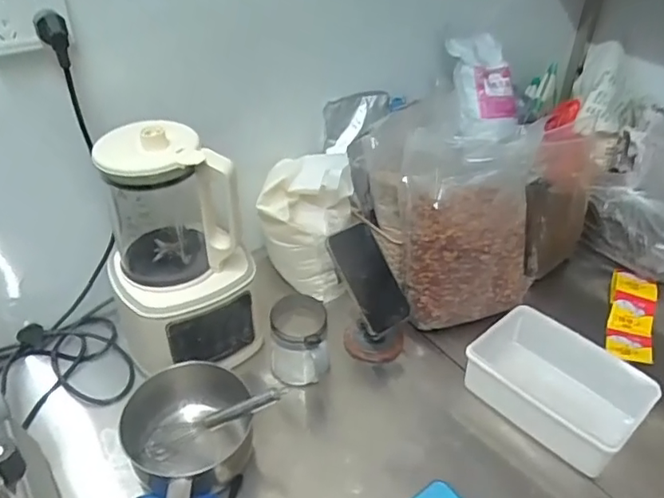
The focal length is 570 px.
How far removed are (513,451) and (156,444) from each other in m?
0.467

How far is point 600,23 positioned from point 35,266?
123.8cm

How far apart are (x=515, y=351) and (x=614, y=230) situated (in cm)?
33.1

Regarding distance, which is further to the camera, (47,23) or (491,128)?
(491,128)

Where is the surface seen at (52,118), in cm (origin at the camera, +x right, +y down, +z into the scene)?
(-35.0, -16.3, 71.3)

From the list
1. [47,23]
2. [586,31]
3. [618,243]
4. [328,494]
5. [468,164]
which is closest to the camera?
[47,23]

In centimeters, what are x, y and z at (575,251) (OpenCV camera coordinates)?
(46.0, 0.5, 107.7)

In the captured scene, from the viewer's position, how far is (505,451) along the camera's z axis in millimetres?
761

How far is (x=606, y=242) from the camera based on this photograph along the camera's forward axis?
1035 millimetres

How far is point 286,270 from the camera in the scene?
0.962 m

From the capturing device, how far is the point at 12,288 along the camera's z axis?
81.0 cm

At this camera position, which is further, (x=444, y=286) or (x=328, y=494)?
(x=444, y=286)

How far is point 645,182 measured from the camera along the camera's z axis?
104.9 cm

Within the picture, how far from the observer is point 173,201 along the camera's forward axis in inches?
28.43

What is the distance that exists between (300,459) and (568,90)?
1.063 metres

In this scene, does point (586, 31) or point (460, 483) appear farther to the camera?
point (586, 31)

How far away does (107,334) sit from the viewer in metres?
0.901

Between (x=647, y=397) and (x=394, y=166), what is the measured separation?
47.9 centimetres

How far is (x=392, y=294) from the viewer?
2.747 ft

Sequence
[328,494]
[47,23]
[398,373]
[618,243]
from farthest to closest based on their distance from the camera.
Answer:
[618,243]
[398,373]
[328,494]
[47,23]

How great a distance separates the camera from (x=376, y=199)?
0.947 meters

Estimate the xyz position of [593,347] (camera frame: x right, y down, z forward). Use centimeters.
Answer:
(36.8, 13.9, 80.3)

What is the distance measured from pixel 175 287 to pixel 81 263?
18.6 centimetres
